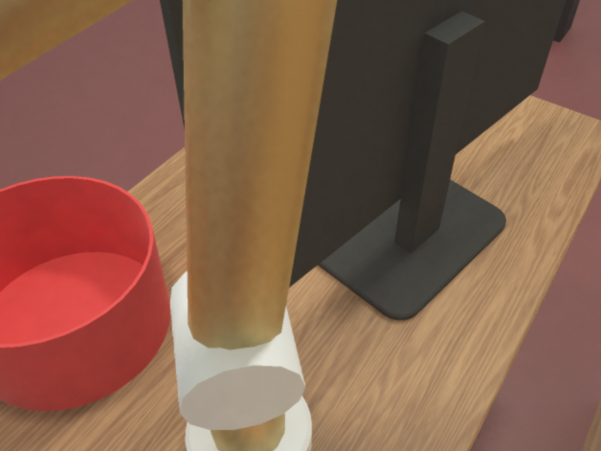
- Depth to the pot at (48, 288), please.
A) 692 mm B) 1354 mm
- A
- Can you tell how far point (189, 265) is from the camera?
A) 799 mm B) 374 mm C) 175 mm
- B
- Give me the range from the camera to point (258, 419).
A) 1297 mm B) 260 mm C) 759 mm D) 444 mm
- D
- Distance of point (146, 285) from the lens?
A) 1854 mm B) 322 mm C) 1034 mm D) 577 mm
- D
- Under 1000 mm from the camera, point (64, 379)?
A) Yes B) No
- A
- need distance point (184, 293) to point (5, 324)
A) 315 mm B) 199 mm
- A
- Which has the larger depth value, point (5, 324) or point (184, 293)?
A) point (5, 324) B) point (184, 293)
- A
